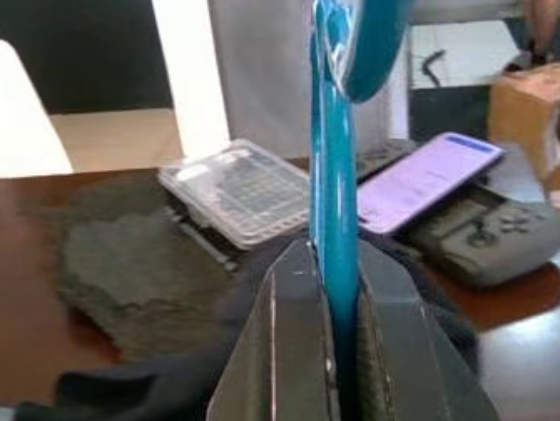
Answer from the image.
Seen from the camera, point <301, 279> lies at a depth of 8.8 cm.
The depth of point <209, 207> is 52.6 cm.
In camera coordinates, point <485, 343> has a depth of 45.1 cm.
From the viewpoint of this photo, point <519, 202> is 52.7 cm away.
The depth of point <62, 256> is 56.3 cm.
